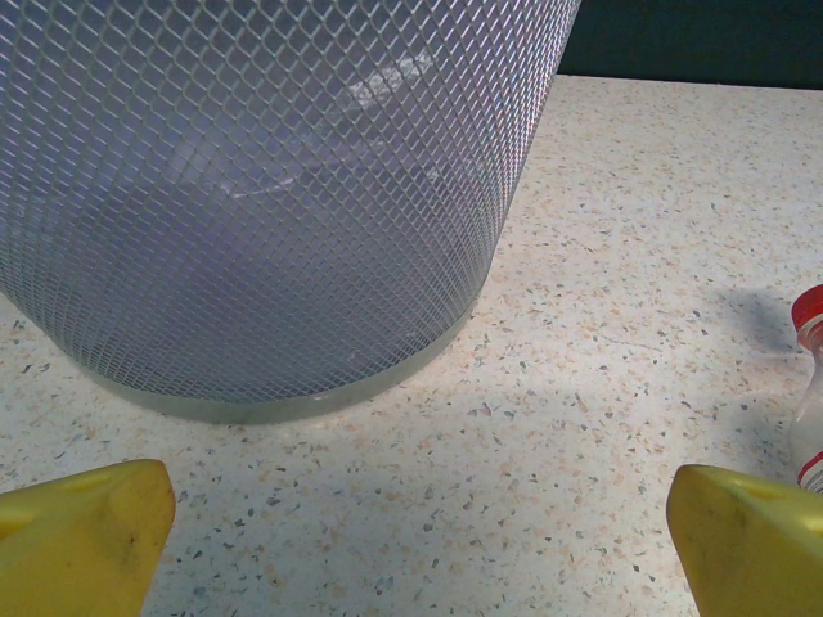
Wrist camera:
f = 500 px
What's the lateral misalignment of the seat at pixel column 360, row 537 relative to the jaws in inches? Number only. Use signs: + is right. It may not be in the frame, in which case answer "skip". skip
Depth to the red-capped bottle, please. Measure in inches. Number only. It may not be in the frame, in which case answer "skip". 7.5
